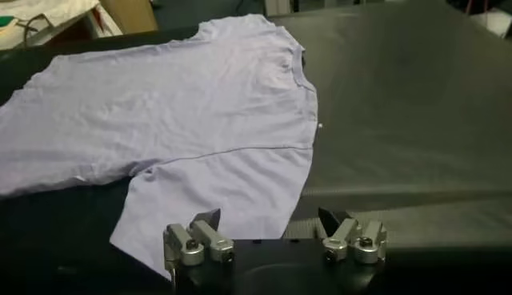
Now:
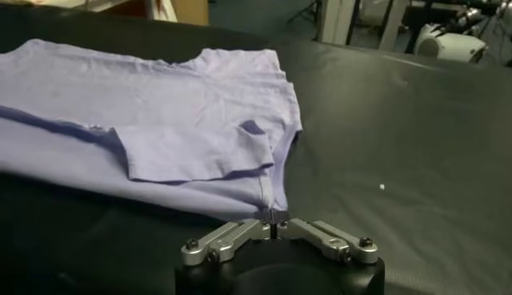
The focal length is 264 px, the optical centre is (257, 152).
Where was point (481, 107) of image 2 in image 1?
[406, 38]
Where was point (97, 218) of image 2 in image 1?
[82, 217]
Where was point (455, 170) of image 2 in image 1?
[388, 96]
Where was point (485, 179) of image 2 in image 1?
[413, 97]
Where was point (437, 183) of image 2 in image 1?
[373, 111]
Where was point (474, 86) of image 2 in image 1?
[399, 22]
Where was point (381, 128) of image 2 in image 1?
[321, 78]
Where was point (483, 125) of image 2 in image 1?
[409, 53]
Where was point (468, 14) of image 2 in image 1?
out of view
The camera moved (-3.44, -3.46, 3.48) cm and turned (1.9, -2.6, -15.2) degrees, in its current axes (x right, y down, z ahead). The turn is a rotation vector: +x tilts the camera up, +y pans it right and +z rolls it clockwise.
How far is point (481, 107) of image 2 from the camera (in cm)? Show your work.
Match in image 1: (406, 38)
Lens distortion: small
Corrected for the turn = (406, 38) rotated by (-1.9, 2.6, 15.2) degrees = (445, 90)
Disparity in x = 445 − 481 = -36 px
Pixels from centre = 445 − 257 = 188 px
Depth = (focal length × move right − pixels from centre × move ahead) ÷ disparity = (264 × (-3.44) − 188 × 3.48) ÷ (-36) = (-908.16 − 654.24) ÷ (-36) = -1562.4 ÷ (-36) = 43.4 cm
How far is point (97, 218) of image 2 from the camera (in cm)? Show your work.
Match in image 1: (82, 217)
Lens distortion: small
Corrected for the turn = (82, 217) rotated by (-1.9, 2.6, 15.2) degrees = (86, 179)
Disparity in y = 179 − 218 = -39 px
Pixels from centre = 179 − 152 = 27 px
Depth = (focal length × move down − pixels from centre × move ahead) ÷ disparity = (264 × (-3.46) − 27 × 3.48) ÷ (-39) = (-913.44 − 93.96) ÷ (-39) = -1007.4 ÷ (-39) = 25.8 cm
